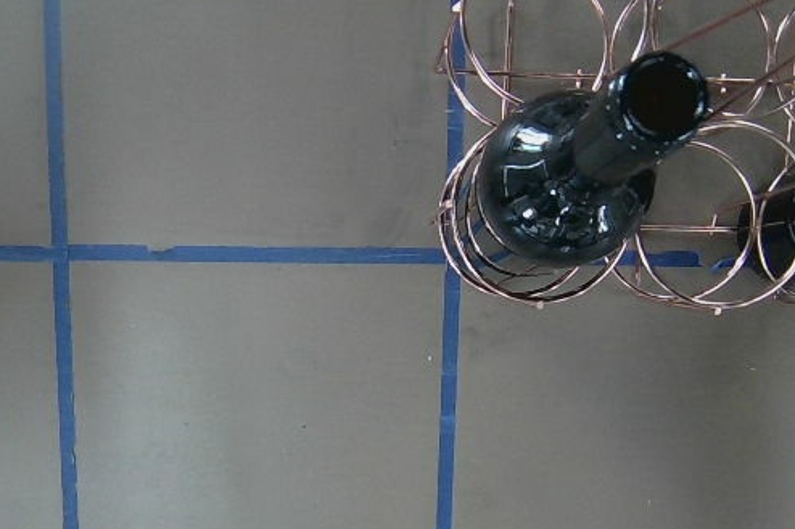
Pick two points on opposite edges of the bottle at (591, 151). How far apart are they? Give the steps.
Actual size ≈ 6.2 cm
Edge pixels: (518, 107), (653, 189)
Size in pixels = √((653 - 518)² + (189 - 107)²) = 158 px
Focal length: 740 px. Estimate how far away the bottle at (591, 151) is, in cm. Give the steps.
Depth = focal length · actual size / size in pixels = 740 · 6.2 / 158 = 29.0 cm
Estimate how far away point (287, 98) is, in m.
0.448
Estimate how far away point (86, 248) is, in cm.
46.1
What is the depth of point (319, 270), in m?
0.463
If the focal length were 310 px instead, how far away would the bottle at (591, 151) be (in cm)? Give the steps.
Depth = focal length · actual size / size in pixels = 310 · 6.2 / 158 = 12.2 cm
